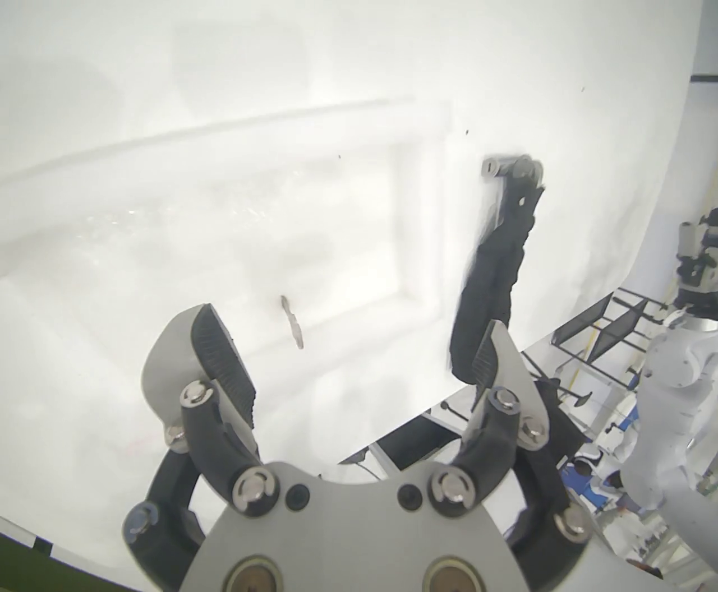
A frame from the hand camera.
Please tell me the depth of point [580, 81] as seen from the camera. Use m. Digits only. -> 0.248
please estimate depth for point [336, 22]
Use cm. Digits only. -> 14.7
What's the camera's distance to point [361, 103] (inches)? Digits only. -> 6.8
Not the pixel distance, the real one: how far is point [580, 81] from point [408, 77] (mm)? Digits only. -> 220
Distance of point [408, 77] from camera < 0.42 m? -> yes
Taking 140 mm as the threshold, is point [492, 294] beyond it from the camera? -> yes
